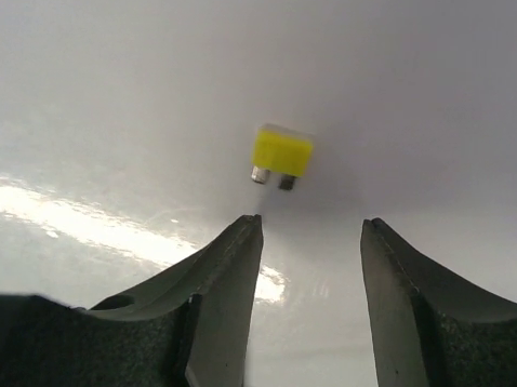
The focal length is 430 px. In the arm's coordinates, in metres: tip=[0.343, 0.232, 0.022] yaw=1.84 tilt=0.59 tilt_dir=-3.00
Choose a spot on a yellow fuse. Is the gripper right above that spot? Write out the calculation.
Yellow fuse: pixel (283, 149)
Spot straight below the gripper: (301, 216)
Gap right in the image ≈ -0.005 m
Gap up in the image ≈ 0.025 m
Image right, in the arm's axes = (cos(yaw), sin(yaw)) = (cos(1.84), sin(1.84)) = (-0.266, 0.964)
Image up, in the arm's axes = (-sin(yaw), cos(yaw)) = (-0.964, -0.266)
Move = gap right · image right + gap up · image up = -0.005 · (-0.266, 0.964) + 0.025 · (-0.964, -0.266) = (-0.023, -0.011) m
New position = tip + move = (0.343, 0.232) + (-0.023, -0.011) = (0.320, 0.221) m
Distance to move = √((-0.023)² + (-0.011)²) = 0.025 m
Lined up (within 0.02 m)? 0.025 ≥ 0.02, so no
